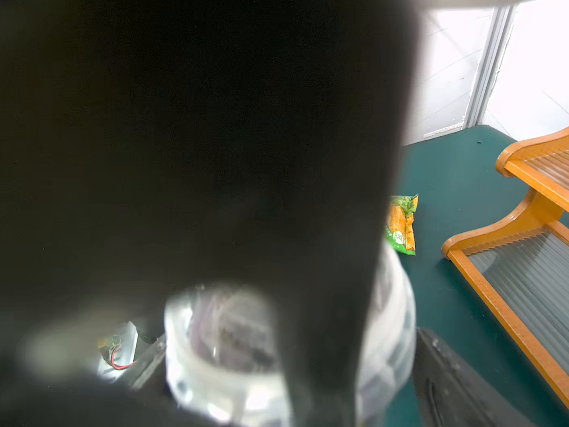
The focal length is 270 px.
Operator: what depth is the snack bag located at (402,206) at
Answer in mm.
Robot: 477
Operator: For alignment with the snack bag located at (402,206), is a left correction of the hand required?
Robot: no
